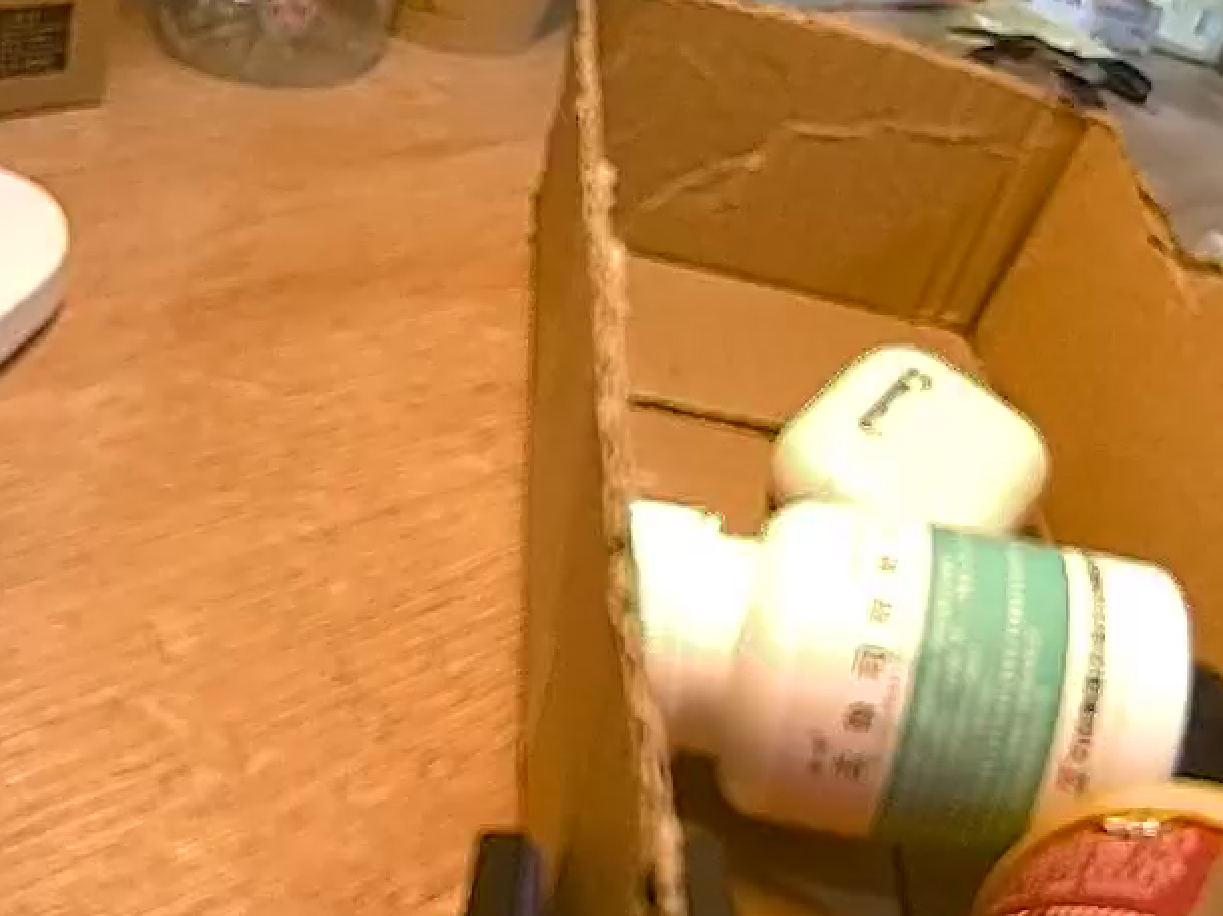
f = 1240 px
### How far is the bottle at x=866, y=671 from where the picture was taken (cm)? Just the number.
13.9

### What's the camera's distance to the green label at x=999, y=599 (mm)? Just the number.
142

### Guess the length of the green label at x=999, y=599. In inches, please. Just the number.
1.5

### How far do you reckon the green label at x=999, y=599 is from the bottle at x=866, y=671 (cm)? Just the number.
1.9

